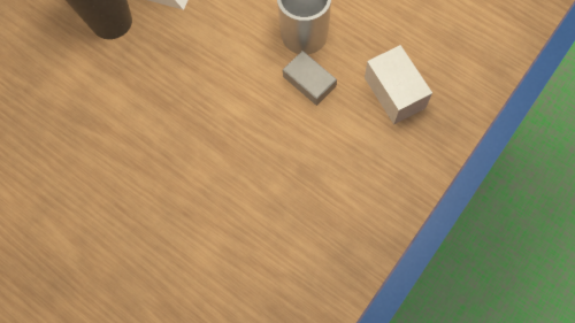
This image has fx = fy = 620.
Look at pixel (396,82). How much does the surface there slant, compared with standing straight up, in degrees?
90 degrees.
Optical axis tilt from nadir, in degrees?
19 degrees.
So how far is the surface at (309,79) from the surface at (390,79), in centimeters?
9.4 centimeters.
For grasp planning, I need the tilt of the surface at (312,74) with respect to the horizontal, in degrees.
0 degrees.
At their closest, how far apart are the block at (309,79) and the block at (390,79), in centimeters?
3.6 centimeters.
